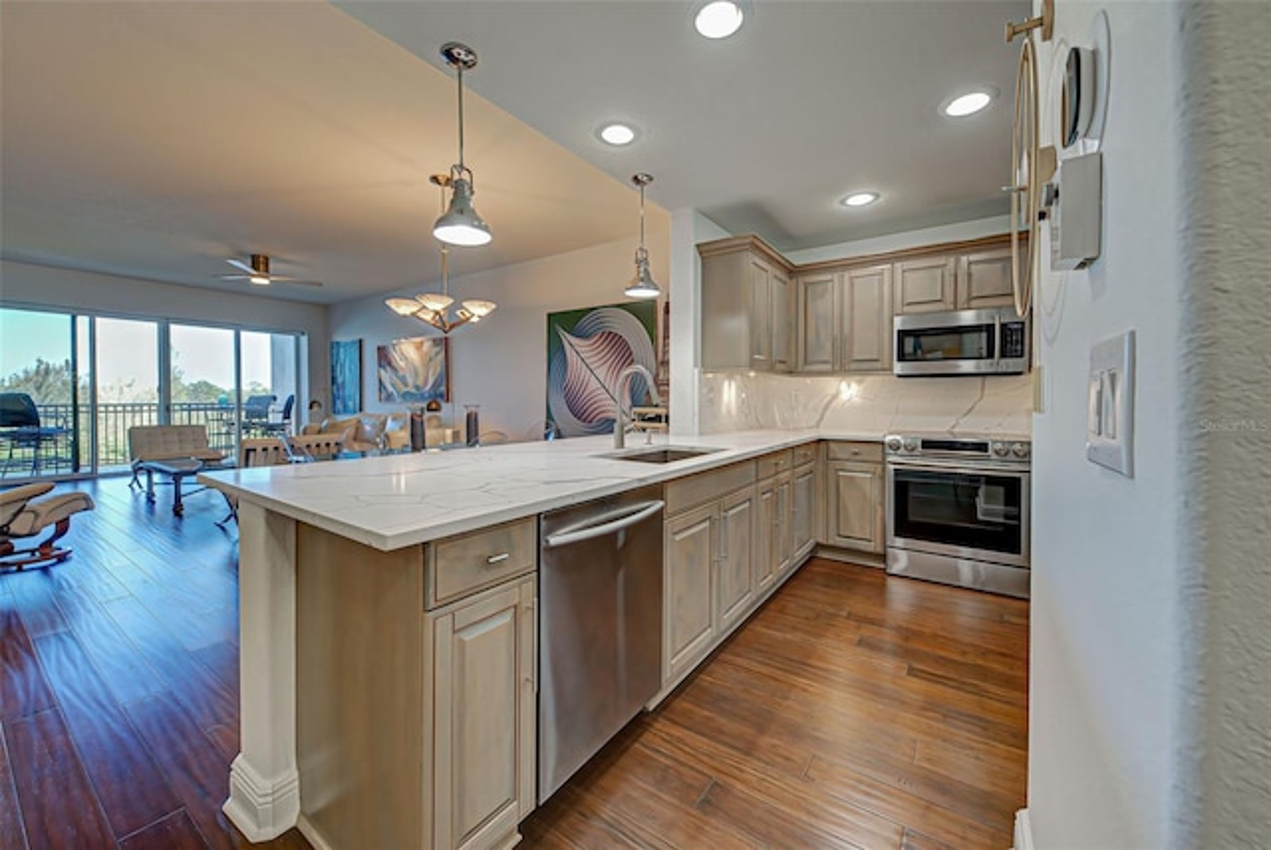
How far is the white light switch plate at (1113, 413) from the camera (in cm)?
53.4
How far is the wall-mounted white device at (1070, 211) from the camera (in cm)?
61.4
